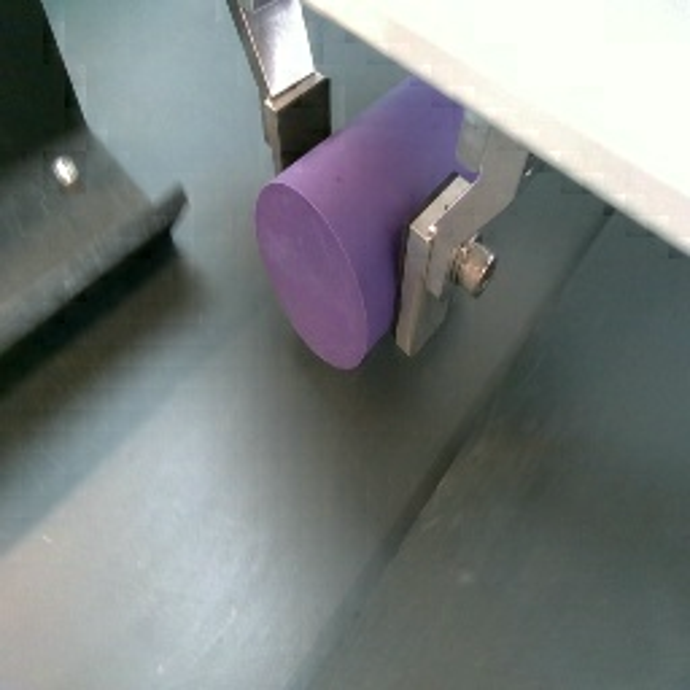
Query: Quick check: how far is the surface at 101,411 from the surface at 462,354? (in mm) Roughly is fine. Answer in a sentence.
Result: I get 147 mm.
Query: Range to the surface at 572,494? (in mm) Roughly is fine. Answer in a sentence.
Result: It's roughly 117 mm from the lens.
Query: In this image, is the surface at 578,545 over 52 mm away from the camera?
Result: yes
Query: If I'm looking through this camera, how far away is the surface at 101,411? (in mm) Roughly is fine. Answer in a sentence.
Result: That's 160 mm.
